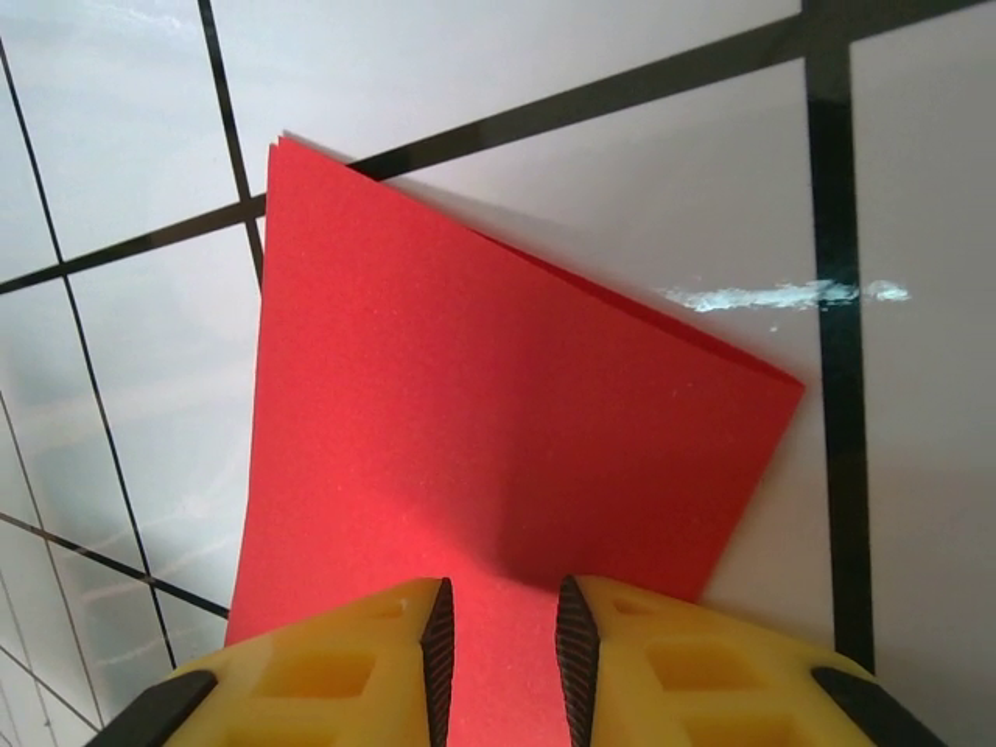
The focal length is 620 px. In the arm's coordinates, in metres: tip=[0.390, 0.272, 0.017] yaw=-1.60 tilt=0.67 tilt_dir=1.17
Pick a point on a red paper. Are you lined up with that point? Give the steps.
Red paper: pixel (483, 436)
Where the gripper would land if it went straight down: (530, 591)
Offset right in the picture ≈ -0.008 m
Offset up in the picture ≈ 0.025 m
Picture right, in the arm's axes = (cos(yaw), sin(yaw)) = (cos(-1.60), sin(-1.60)) = (-0.029, -1.000)
Picture up, in the arm's axes = (-sin(yaw), cos(yaw)) = (1.000, -0.029)
Move = offset right × picture right + offset up × picture up = -0.008 × (-0.029, -1.000) + 0.025 × (1.000, -0.029) = (0.025, 0.007) m
Goal = tip + move = (0.390, 0.272) + (0.025, 0.007) = (0.415, 0.279) m
Length of the move = √(0.025² + 0.007²) = 0.026 m
Lined up (within 0.02 m)? 0.026 ≥ 0.02, so no
